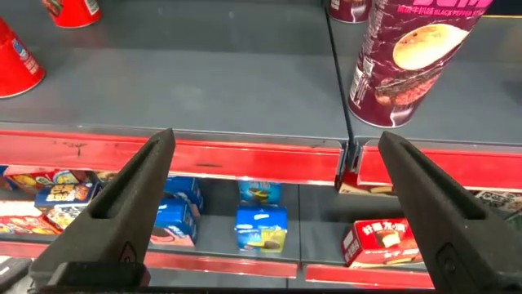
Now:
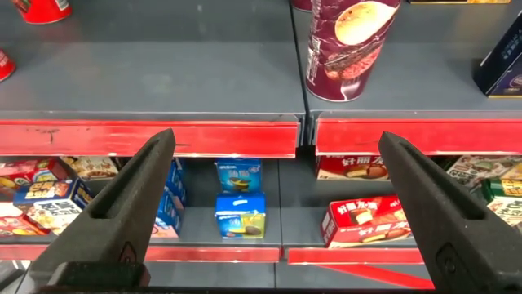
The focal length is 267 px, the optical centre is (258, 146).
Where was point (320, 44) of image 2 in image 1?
[373, 67]
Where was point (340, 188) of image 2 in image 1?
[363, 204]
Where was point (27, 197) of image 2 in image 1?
[48, 199]
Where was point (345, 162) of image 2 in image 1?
hidden
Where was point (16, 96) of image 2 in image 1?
[45, 106]
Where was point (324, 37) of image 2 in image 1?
[379, 59]
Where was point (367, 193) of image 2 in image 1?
[392, 213]
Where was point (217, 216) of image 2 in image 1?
[237, 229]
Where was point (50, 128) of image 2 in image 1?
[77, 142]
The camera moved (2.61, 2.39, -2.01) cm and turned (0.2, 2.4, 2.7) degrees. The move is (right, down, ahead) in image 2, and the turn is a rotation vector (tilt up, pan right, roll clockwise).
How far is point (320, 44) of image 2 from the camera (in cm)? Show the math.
In image 1: (373, 67)
Lens distortion: small
With the camera's turn undone = (373, 67) rotated by (-0.2, -2.4, -2.7) degrees = (356, 64)
Disparity in x = 356 - 320 = 36 px
Pixels from centre = 356 - 258 = 98 px
Depth = (focal length * move right - pixels from centre * move ahead) / disparity = (267 * 2.61 - 98 * (-2.01)) / 36 = (696.87 - (-196.98)) / 36 = 893.85 / 36 = 24.8 cm
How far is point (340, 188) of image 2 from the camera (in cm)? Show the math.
In image 1: (363, 204)
Lens distortion: small
With the camera's turn undone = (363, 204) rotated by (-0.2, -2.4, -2.7) degrees = (353, 199)
Disparity in x = 353 - 340 = 13 px
Pixels from centre = 353 - 258 = 95 px
Depth = (focal length * move right - pixels from centre * move ahead) / disparity = (267 * 2.61 - 95 * (-2.01)) / 13 = (696.87 - (-190.95)) / 13 = 887.82 / 13 = 68.3 cm
